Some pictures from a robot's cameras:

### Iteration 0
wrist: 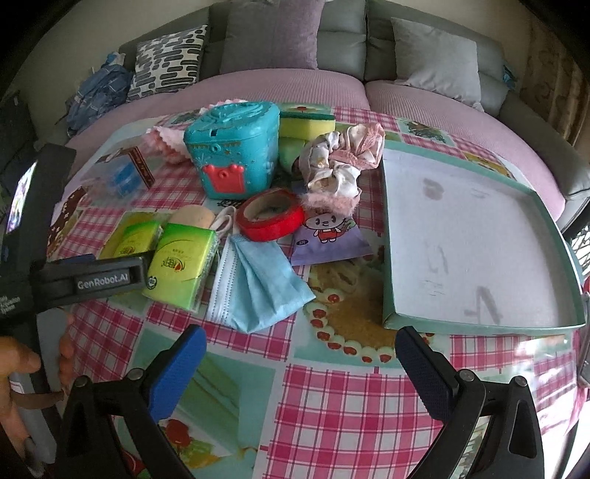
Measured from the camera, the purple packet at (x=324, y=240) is 6.9 inches away.
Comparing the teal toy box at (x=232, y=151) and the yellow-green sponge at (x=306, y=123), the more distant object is the yellow-green sponge.

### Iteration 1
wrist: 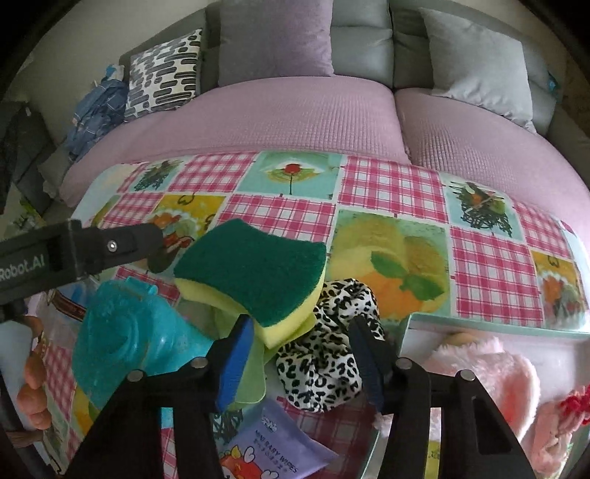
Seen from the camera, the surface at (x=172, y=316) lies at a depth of 3.9 inches.
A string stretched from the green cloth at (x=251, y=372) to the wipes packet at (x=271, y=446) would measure 2.1 inches.

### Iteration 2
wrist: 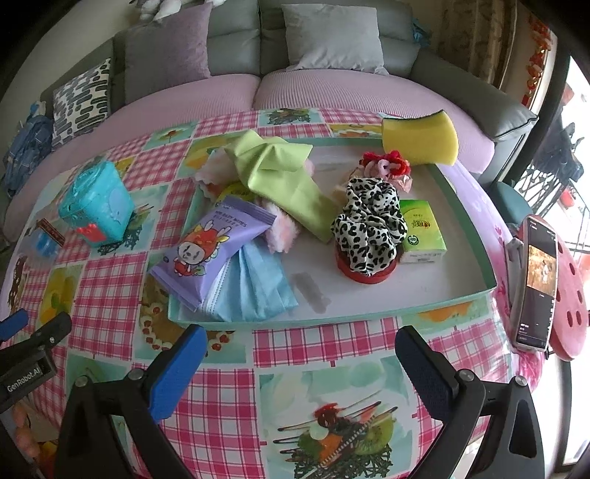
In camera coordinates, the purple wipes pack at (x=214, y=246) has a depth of 6.3 inches.
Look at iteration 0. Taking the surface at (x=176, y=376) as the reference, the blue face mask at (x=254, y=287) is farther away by 3.1 inches.
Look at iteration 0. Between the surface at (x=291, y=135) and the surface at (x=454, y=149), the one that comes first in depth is the surface at (x=291, y=135).
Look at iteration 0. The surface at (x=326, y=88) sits 18.5 inches from the camera.
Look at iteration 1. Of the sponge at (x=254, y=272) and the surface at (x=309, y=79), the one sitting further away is the surface at (x=309, y=79).
